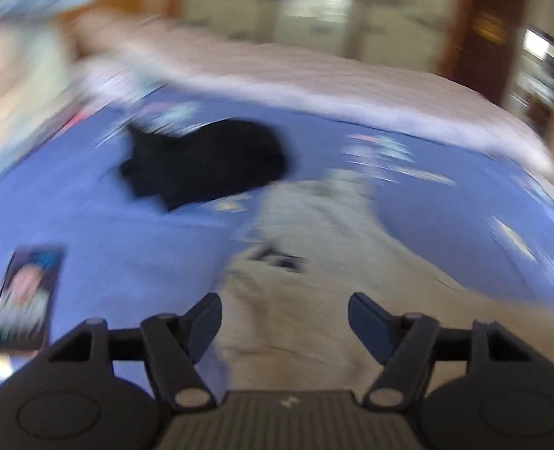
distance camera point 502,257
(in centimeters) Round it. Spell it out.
Forty-eight centimetres.

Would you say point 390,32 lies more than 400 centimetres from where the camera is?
No.

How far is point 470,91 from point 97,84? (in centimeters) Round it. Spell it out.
One hundred sixty centimetres.

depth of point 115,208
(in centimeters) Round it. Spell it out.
Forty-three centimetres.

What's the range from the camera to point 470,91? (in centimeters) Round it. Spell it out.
One hundred thirty-two centimetres.

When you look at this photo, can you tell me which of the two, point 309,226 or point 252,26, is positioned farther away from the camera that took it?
Point 252,26.

